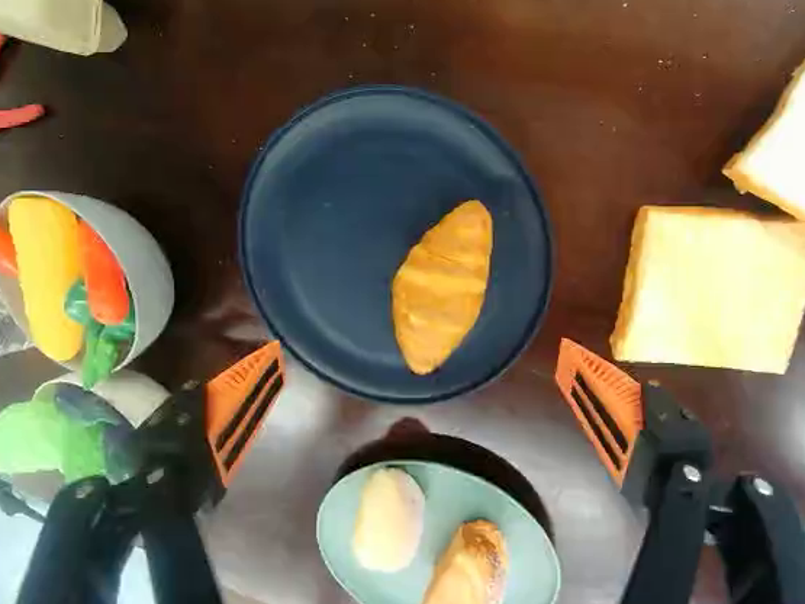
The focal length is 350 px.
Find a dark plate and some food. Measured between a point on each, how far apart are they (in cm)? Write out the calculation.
Dark plate: at (347, 186), depth ≈ 27.5 cm
Food: at (438, 289), depth ≈ 24.3 cm
Offset in the image plane ≈ 10.7 cm
Depth offset = 27.5 - 24.3 = 3.2 cm
Total distance = √(offset in the image plane² + depth offset²) = √(10.7² + 3.2²) = 11.2 cm
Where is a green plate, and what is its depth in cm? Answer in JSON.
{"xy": [460, 498], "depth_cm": 34.3}
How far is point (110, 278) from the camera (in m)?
0.260
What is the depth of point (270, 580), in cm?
44.6
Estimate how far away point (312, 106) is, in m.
0.251
